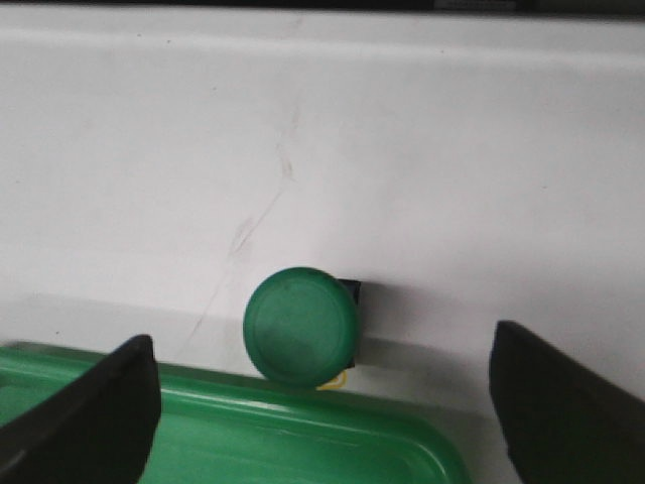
Operator: Tell me the distance between the camera and pixel (465, 248).
Robot: 234 mm.
Operator: In this picture, how far from the camera is pixel (148, 66)?
Robot: 277 mm.
Operator: distance between pixel (465, 248) and pixel (42, 119)?
Robot: 240 mm.
Operator: What's the camera depth reading for pixel (42, 119)?
Robot: 282 mm.
